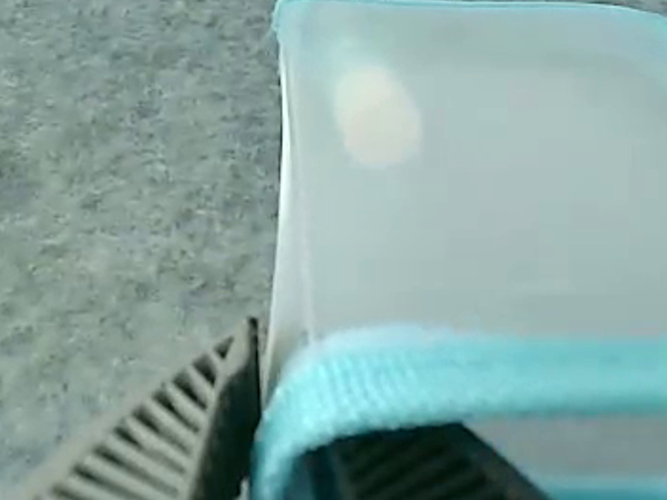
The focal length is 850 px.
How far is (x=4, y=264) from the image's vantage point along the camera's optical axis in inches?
9.55

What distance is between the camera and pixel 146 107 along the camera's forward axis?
0.28 metres

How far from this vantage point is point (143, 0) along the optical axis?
1.013 ft

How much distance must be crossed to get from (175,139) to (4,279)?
6.5cm

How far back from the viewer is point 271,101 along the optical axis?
27.5 cm

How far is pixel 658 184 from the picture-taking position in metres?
0.22

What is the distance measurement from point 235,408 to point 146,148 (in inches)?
6.48

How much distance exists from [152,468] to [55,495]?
10 mm

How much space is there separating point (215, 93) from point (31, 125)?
5.9 centimetres

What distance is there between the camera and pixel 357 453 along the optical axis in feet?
0.35

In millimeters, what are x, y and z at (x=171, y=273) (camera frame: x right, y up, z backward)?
(-45, -6, -238)

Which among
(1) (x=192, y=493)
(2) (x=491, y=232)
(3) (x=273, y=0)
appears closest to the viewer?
(1) (x=192, y=493)

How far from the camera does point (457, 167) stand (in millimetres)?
222

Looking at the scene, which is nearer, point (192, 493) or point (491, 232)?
point (192, 493)

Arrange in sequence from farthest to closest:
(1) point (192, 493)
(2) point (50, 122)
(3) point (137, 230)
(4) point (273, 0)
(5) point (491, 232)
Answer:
(4) point (273, 0) > (2) point (50, 122) > (3) point (137, 230) > (5) point (491, 232) > (1) point (192, 493)

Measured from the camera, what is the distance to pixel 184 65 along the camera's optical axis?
28.8 cm

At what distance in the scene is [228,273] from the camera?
0.24 metres

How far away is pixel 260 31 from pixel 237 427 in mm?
205

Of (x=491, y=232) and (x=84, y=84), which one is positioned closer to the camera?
(x=491, y=232)

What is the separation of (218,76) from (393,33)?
61 mm

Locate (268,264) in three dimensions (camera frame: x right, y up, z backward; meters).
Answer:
(-0.018, -0.004, -0.237)

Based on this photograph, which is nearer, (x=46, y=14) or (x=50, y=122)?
(x=50, y=122)

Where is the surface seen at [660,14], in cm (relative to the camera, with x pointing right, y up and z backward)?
(11.3, 8.1, -29.0)
